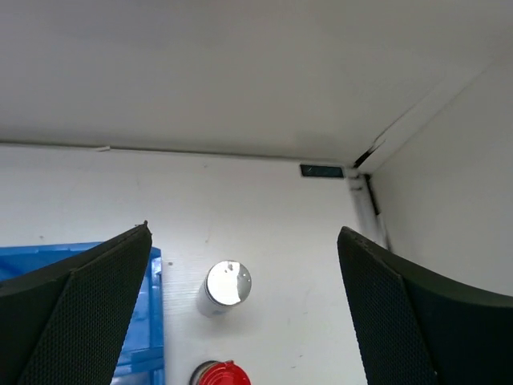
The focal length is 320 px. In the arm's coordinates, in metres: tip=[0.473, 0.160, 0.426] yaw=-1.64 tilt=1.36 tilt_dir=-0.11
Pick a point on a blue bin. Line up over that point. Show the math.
Blue bin: at (139, 366)
Where the gripper would land: (199, 319)
Offset right in the picture ≈ -0.072 m
Offset up in the picture ≈ -0.067 m
Picture right, in the arm's axes = (cos(yaw), sin(yaw)) = (cos(-1.64), sin(-1.64)) = (-0.069, -0.998)
Picture up, in the arm's axes = (-sin(yaw), cos(yaw)) = (0.998, -0.069)
Move = offset right · picture right + offset up · picture up = -0.072 · (-0.069, -0.998) + (-0.067) · (0.998, -0.069) = (-0.062, 0.076) m
New position = tip + move = (0.473, 0.160) + (-0.062, 0.076) = (0.411, 0.236) m
Distance to move = √((-0.062)² + 0.076²) = 0.098 m
Already lined up (within 0.02 m)? 0.098 ≥ 0.02, so no
